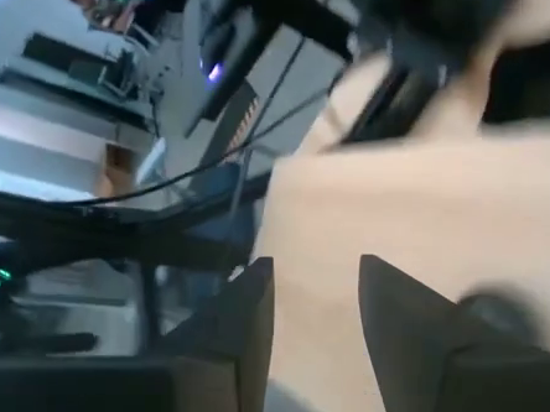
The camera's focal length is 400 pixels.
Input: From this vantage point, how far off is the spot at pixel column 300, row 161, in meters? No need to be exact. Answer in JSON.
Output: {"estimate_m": 0.37}
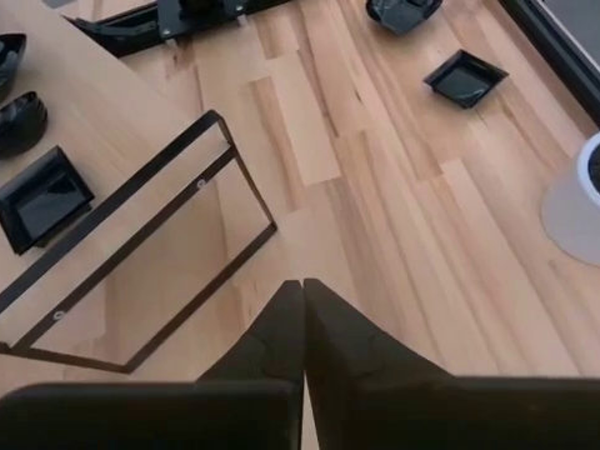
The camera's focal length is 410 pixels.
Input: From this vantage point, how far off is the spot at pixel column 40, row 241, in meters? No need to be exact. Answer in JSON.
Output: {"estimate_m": 0.25}
